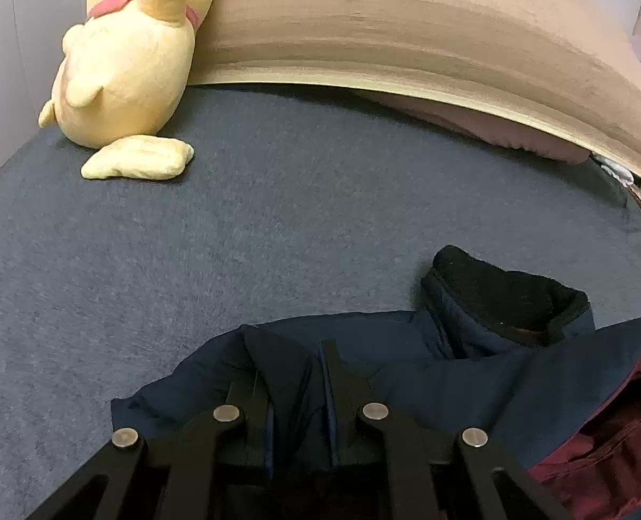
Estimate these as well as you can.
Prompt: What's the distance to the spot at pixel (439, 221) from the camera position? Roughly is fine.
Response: Depth: 12 inches.

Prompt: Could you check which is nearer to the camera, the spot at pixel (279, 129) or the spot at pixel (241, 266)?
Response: That's the spot at pixel (241, 266).

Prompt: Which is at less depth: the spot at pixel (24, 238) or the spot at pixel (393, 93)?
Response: The spot at pixel (24, 238), by the look of it.

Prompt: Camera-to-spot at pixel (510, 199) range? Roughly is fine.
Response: Roughly 15 inches.

